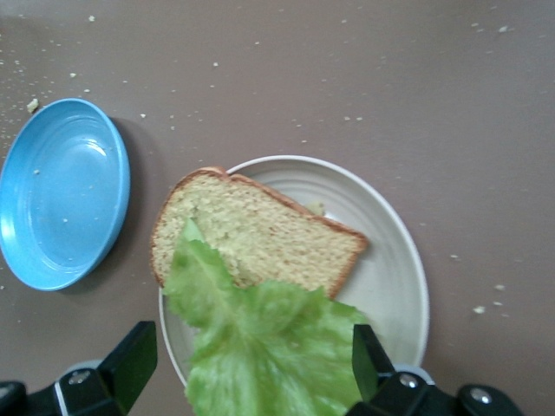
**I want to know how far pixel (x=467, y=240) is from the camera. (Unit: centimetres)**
21.1

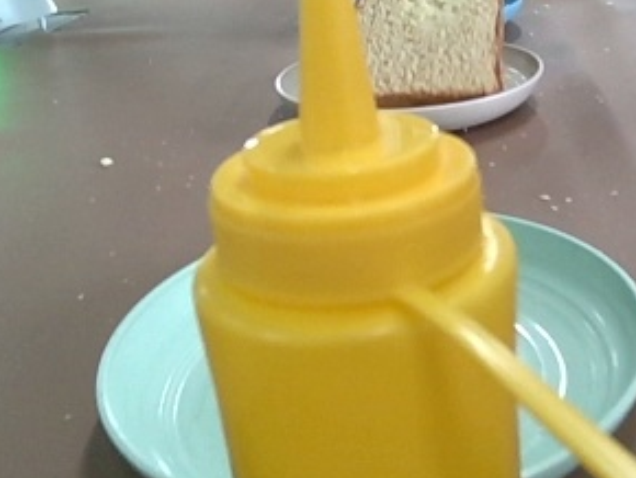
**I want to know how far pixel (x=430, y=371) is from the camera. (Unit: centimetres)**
10.7

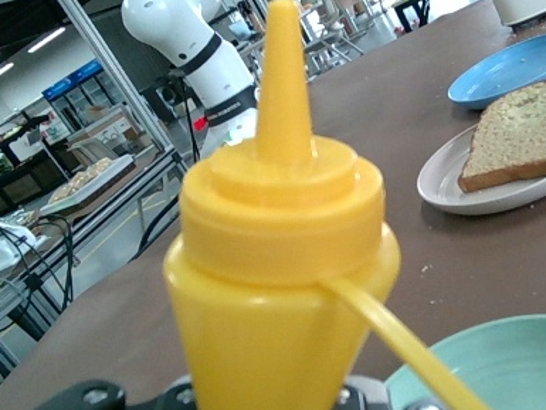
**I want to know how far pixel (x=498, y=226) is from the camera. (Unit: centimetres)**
47.2

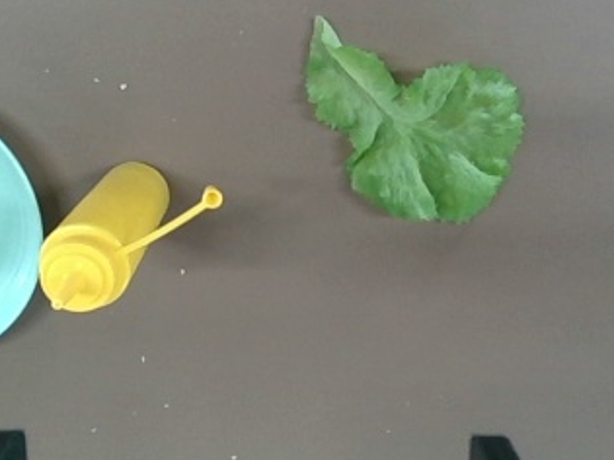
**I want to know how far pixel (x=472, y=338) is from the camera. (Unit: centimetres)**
56.8

